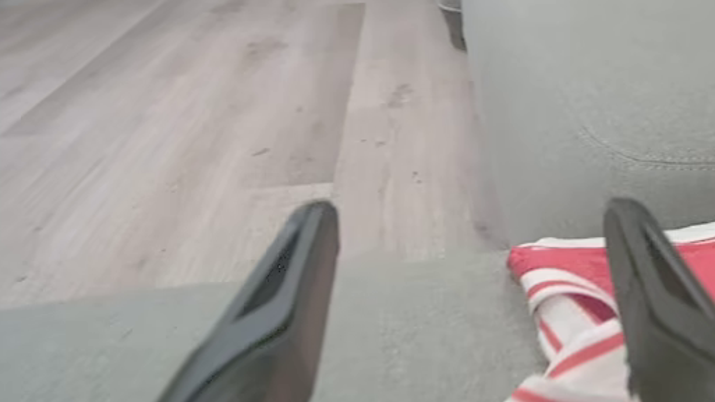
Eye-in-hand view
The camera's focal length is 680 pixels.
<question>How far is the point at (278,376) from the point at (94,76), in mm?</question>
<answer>~1885 mm</answer>
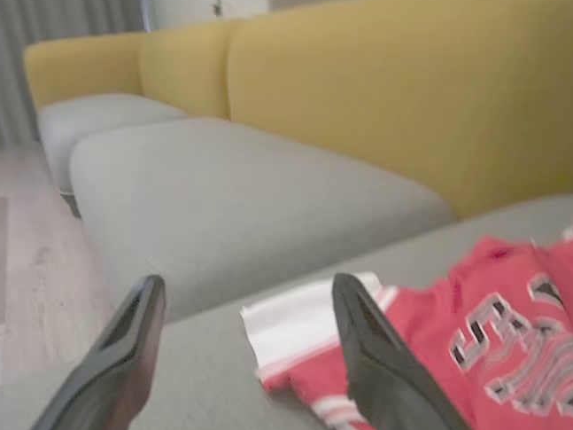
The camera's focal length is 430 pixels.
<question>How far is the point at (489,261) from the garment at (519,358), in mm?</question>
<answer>~142 mm</answer>
